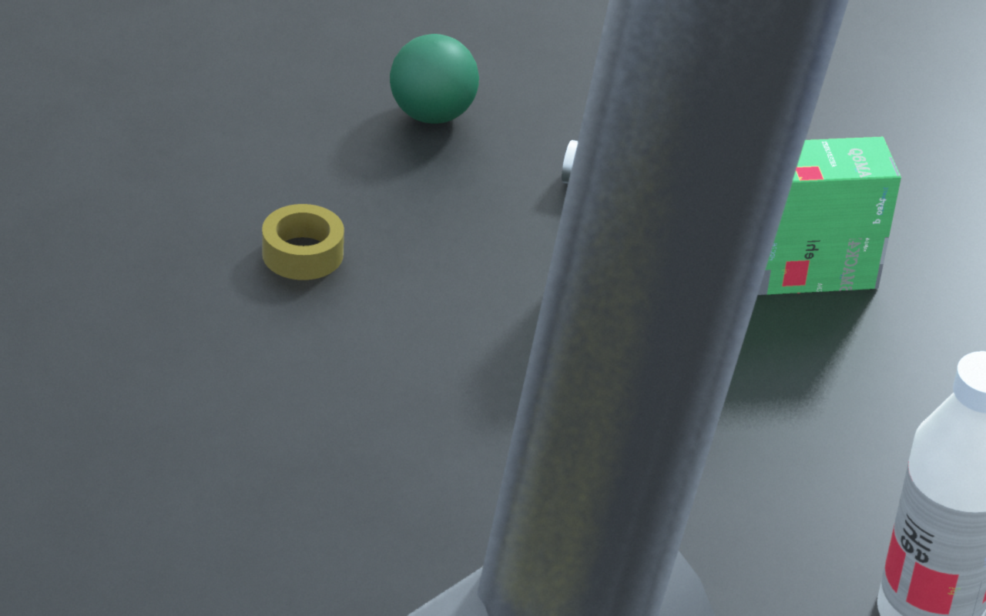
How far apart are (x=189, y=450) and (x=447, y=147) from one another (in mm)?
317

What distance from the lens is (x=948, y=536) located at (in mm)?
1228

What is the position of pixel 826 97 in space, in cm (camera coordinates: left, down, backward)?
(-22.0, -13.9, -164.7)

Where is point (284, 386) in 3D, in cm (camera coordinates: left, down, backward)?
(11.7, 4.4, -140.2)

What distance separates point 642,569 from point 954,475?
24.0 cm

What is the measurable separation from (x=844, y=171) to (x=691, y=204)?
585mm

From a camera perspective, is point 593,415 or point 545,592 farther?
point 545,592

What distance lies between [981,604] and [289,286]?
0.449 metres

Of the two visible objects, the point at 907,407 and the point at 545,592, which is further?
the point at 907,407

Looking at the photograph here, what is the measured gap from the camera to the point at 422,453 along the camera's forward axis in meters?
1.367

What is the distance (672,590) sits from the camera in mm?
1110

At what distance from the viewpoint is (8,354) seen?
1409 millimetres

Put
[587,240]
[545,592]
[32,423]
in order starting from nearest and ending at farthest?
[587,240] → [545,592] → [32,423]

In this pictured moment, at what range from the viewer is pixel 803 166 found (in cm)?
144.5

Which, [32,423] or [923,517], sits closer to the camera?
[923,517]

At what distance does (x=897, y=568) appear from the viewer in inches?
49.80

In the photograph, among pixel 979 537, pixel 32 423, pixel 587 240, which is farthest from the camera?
pixel 32 423

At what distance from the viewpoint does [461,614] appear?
1.082 m

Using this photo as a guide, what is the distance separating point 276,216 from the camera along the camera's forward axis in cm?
148.7

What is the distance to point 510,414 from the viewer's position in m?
1.395

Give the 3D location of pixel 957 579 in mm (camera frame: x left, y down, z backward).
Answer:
(-231, 135, -1246)

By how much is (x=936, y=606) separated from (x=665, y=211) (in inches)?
17.83

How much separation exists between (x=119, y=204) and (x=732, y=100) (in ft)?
2.438
